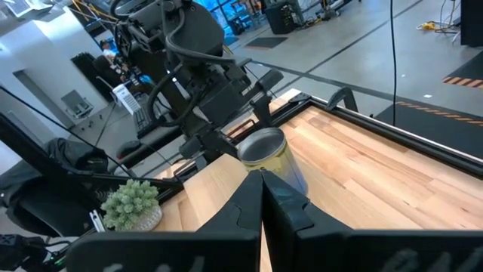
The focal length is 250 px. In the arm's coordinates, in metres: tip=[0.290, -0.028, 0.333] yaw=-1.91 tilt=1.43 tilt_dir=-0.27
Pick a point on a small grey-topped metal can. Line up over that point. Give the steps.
Small grey-topped metal can: at (264, 149)
Where the gripper would land: below the image
Error right in the image ≈ -0.029 m
Error up in the image ≈ 0.209 m
Image right, in the arm's axes = (cos(yaw), sin(yaw)) = (cos(-1.91), sin(-1.91)) = (-0.333, -0.943)
Image up, in the arm's axes = (-sin(yaw), cos(yaw)) = (0.943, -0.333)
Move = error right * image right + error up * image up = -0.029 * (-0.333, -0.943) + 0.209 * (0.943, -0.333) = (0.207, -0.042) m
New position = tip + move = (0.290, -0.028) + (0.207, -0.042) = (0.497, -0.070) m
Distance to move = sqrt(0.207^2 + (-0.042)^2) = 0.211 m
Lined up to begin with (within 0.02 m)? 0.211 >= 0.02, so no
